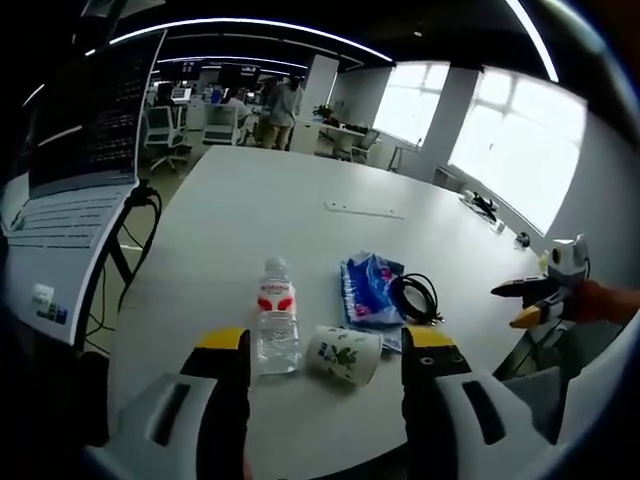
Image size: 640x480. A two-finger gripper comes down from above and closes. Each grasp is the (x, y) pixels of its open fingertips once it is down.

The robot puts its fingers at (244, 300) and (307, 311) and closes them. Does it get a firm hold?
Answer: Yes

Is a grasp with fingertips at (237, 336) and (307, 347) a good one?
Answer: No

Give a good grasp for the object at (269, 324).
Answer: [[249, 307], [300, 307]]

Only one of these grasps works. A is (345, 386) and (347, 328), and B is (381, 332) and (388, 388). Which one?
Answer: A

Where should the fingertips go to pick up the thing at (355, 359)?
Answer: [[334, 383], [355, 328]]

